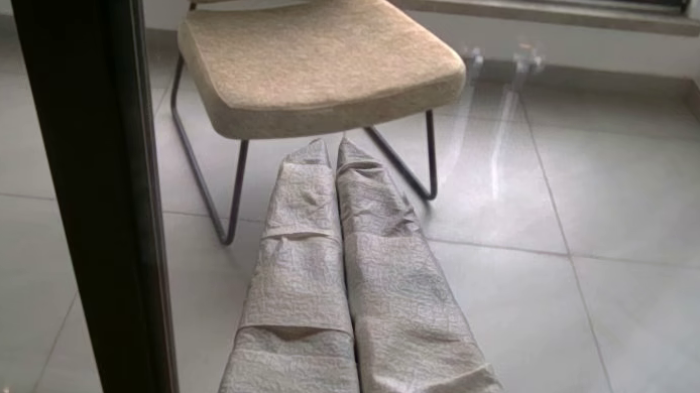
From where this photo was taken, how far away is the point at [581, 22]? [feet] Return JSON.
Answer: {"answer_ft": 6.8}
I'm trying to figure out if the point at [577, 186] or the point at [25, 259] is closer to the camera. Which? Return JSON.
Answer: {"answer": "point at [25, 259]"}
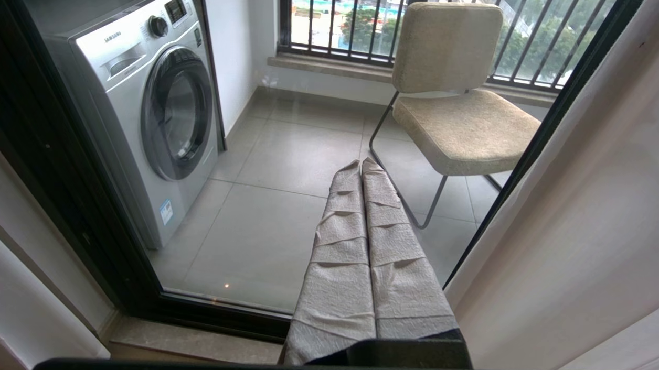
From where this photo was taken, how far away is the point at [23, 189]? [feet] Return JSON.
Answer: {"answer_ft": 2.3}
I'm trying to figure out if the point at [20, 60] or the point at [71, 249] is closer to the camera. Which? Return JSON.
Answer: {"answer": "point at [20, 60]"}
